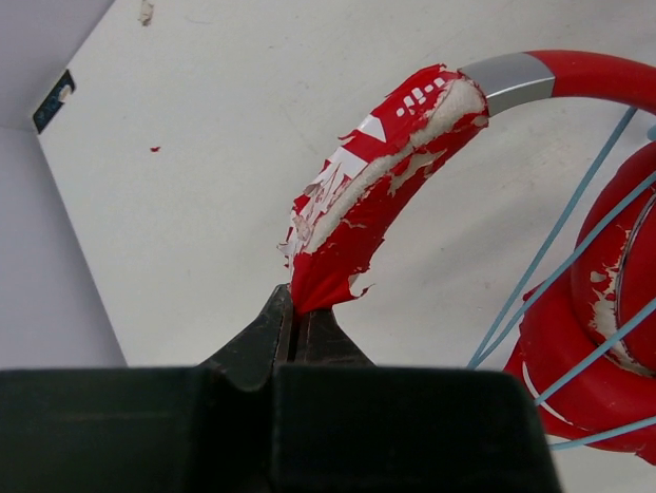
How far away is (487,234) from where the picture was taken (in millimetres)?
329

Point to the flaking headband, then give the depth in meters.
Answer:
(381, 185), 0.098 meters

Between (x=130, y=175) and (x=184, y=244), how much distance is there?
12.3 centimetres

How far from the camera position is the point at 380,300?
0.37 metres

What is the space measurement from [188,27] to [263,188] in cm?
20.5

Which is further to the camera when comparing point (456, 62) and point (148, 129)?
point (148, 129)

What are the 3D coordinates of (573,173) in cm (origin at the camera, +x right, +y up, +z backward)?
(17.7, 5.2, -30.0)

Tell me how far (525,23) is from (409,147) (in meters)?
0.29

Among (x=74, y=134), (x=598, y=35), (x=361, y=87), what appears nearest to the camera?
(x=598, y=35)

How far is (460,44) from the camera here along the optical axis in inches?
12.94

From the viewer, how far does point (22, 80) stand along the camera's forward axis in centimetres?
54.9

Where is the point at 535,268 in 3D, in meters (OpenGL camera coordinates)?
(0.155, -0.017, -0.311)

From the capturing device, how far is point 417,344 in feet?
1.18

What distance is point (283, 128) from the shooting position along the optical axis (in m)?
0.41

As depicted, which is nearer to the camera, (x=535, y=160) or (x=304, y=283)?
(x=304, y=283)

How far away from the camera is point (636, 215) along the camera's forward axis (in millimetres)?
135

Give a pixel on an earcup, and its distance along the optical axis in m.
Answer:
(586, 381), 0.151 m

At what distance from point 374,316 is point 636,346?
244 mm

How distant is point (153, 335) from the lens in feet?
1.68
